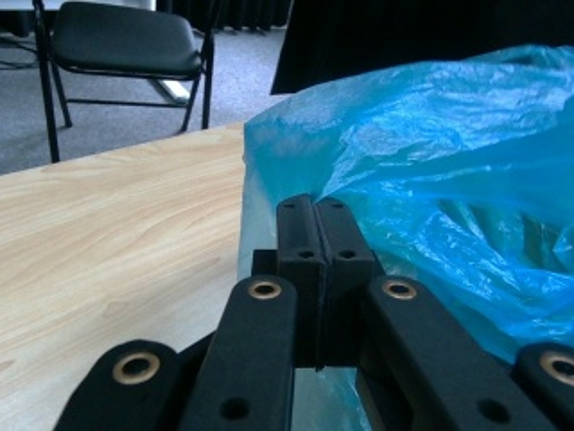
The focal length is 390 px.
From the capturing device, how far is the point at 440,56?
4.333 feet

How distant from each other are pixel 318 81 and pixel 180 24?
574 mm

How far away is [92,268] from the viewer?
0.322 m

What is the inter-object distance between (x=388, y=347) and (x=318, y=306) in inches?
0.79

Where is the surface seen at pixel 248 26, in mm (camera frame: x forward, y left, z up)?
(2425, 245, 1189)

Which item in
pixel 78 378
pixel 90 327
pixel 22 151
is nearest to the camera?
pixel 78 378

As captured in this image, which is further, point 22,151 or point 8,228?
point 22,151

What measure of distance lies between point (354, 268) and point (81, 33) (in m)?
1.166

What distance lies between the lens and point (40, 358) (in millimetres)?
261

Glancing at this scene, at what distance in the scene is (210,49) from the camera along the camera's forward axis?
1.064 meters

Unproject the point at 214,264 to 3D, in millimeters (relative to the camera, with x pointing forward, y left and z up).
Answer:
(359, 68, -46)

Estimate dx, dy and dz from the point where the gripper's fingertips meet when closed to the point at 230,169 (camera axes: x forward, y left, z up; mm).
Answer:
(353, 74, 61)

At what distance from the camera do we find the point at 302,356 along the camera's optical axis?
0.084 m

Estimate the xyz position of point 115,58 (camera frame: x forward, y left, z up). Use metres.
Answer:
(0.937, 0.424, 0.388)

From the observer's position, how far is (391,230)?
13.5 centimetres

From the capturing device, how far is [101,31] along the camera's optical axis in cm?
101.7

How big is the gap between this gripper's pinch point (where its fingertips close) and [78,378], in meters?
0.235

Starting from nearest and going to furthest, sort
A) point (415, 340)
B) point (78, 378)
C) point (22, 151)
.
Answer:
1. point (415, 340)
2. point (78, 378)
3. point (22, 151)

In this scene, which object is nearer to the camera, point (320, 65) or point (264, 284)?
point (264, 284)

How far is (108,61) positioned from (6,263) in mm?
780

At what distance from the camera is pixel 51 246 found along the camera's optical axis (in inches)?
12.82

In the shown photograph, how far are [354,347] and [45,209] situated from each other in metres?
0.363

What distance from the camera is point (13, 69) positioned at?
155.0 cm

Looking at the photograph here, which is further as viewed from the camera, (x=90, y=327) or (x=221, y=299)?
(x=221, y=299)

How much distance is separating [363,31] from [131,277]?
1.329 m

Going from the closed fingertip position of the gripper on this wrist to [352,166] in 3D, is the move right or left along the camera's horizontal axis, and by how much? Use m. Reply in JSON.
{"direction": "right", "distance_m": 0.019}

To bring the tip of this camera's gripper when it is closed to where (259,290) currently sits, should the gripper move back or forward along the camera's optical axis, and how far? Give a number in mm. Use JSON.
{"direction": "back", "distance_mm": 38}
